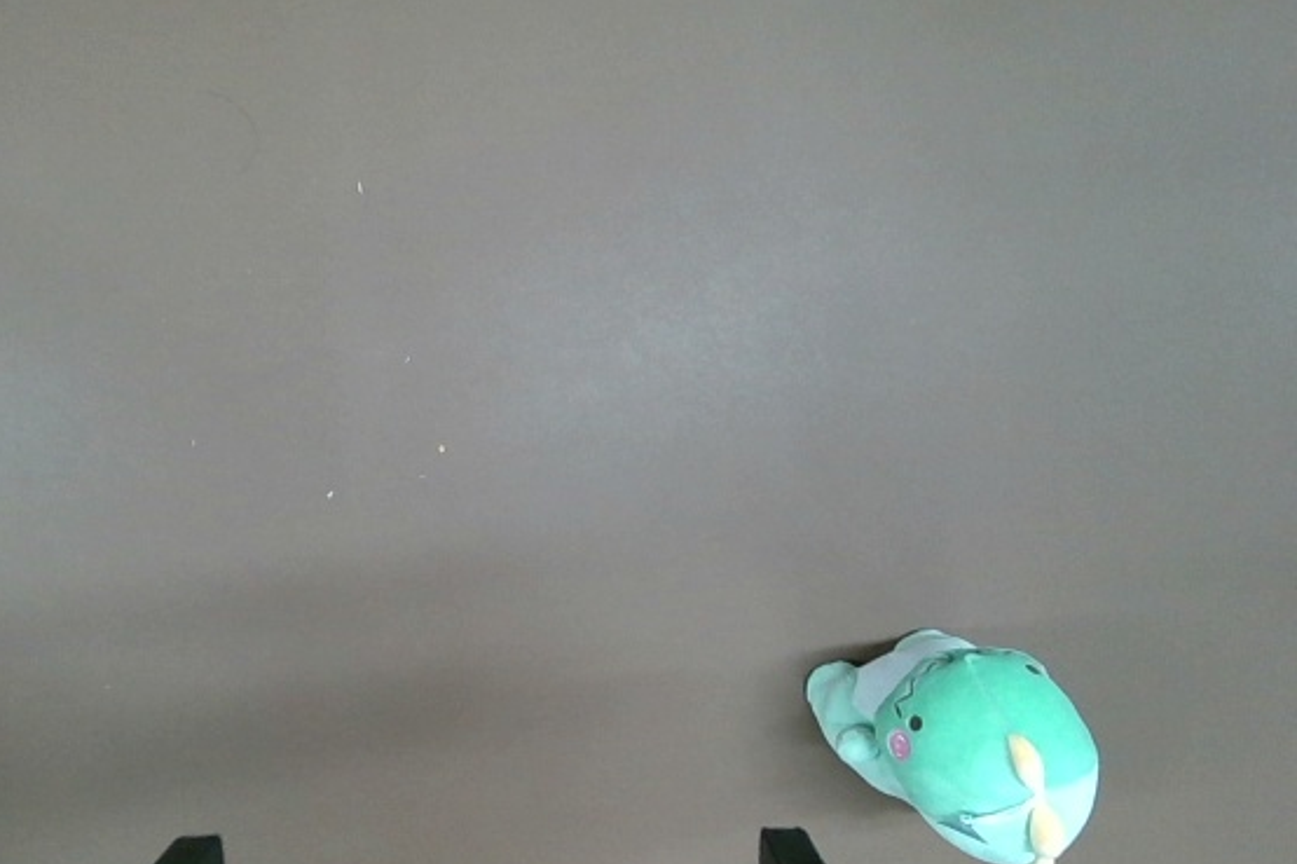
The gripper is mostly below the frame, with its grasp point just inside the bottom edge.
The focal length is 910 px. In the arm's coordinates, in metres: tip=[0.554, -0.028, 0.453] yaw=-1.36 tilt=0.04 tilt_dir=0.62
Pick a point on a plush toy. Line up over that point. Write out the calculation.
Plush toy: at (956, 727)
Where the gripper would land: (541, 554)
Offset right in the image ≈ 0.211 m
Offset up in the image ≈ -0.070 m
Image right, in the arm's axes = (cos(yaw), sin(yaw)) = (cos(-1.36), sin(-1.36)) = (0.209, -0.978)
Image up, in the arm's axes = (-sin(yaw), cos(yaw)) = (0.978, 0.209)
Move = offset right * image right + offset up * image up = 0.211 * (0.209, -0.978) + (-0.070) * (0.978, 0.209) = (-0.024, -0.221) m
New position = tip + move = (0.554, -0.028) + (-0.024, -0.221) = (0.530, -0.249) m
Distance to move = sqrt((-0.024)^2 + (-0.221)^2) = 0.222 m
Already lined up (within 0.02 m)? 0.222 >= 0.02, so no
